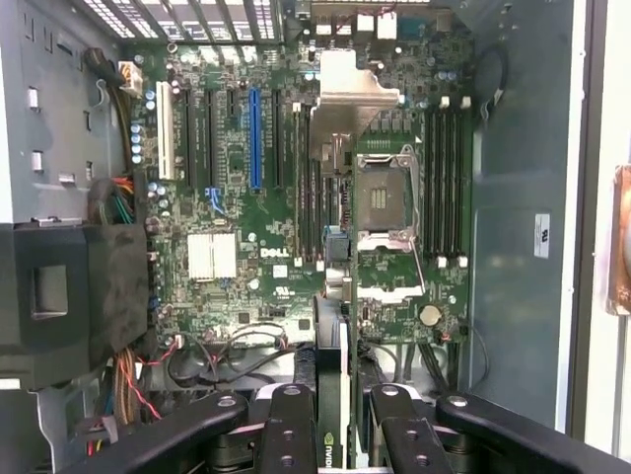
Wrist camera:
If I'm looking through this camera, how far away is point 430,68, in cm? 36.4
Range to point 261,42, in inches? 13.9
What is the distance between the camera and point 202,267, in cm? 36.2
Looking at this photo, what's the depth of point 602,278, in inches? 16.3
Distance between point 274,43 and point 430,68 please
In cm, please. 14.8
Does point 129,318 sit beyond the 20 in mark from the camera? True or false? False.
